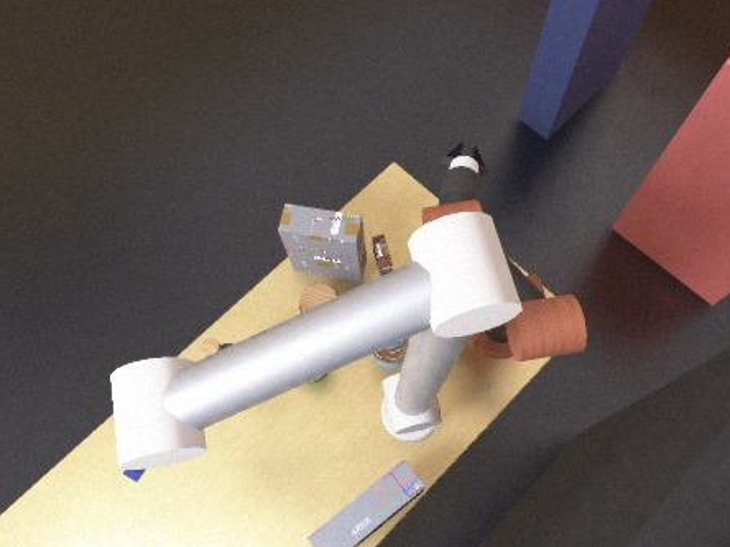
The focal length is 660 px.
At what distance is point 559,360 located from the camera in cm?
211.1

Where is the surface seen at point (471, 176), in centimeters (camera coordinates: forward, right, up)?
(127.2, 20.4, 18.7)

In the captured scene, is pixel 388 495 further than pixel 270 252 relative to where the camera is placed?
No

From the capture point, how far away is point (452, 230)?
630 millimetres

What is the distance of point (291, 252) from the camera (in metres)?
1.367

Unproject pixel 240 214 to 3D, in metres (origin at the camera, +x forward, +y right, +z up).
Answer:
(2.361, -0.442, 0.211)

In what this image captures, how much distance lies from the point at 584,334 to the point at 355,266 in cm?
52.6

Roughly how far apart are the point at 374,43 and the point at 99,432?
1.856m

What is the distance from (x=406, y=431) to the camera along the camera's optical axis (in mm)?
1219

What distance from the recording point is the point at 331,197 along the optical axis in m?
2.368

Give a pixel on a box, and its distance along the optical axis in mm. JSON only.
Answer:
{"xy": [324, 242], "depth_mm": 1283}

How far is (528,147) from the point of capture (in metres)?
2.406

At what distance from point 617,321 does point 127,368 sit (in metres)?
1.812

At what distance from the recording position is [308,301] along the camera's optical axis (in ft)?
4.370

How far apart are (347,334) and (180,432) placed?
0.655ft

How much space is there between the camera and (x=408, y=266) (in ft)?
2.145
